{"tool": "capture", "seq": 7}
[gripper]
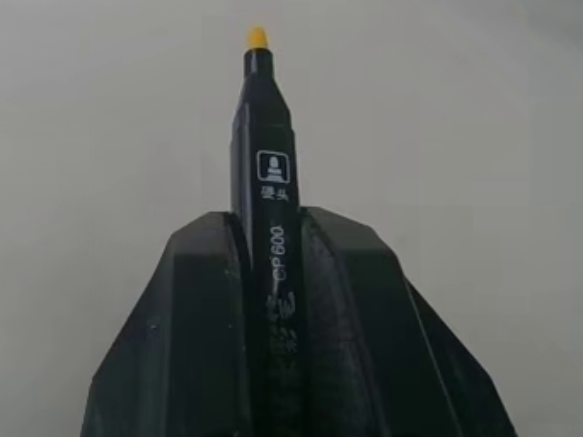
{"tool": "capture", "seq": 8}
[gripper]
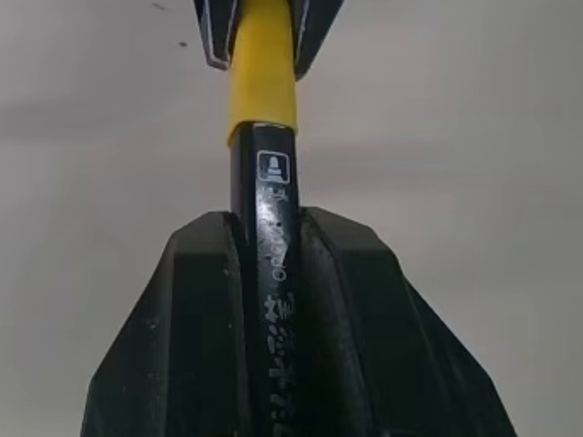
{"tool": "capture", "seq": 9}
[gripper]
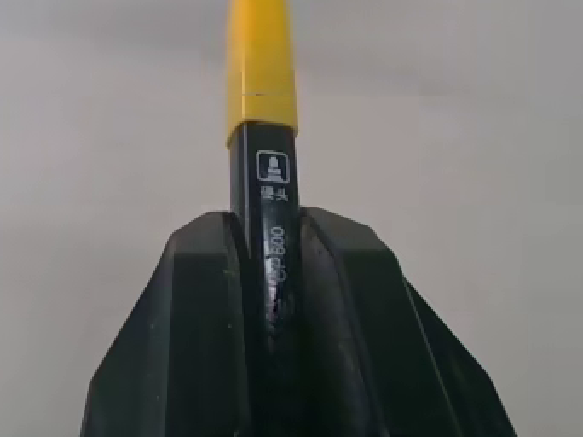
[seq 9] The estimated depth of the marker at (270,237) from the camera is 0.09 m.
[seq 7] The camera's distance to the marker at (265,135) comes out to 0.10 m.
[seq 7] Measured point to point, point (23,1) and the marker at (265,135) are 0.11 m apart.
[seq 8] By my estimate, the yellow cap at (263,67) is 0.11 m from the camera.
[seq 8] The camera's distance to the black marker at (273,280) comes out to 0.09 m.
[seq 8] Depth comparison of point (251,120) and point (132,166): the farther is point (132,166).
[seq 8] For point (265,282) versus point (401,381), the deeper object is point (265,282).
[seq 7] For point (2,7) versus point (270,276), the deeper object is point (2,7).
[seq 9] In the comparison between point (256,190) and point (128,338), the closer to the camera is point (128,338).
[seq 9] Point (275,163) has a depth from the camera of 0.10 m.
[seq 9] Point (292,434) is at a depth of 0.07 m.
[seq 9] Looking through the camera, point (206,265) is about 0.07 m away.
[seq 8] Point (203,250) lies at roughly 0.08 m from the camera.
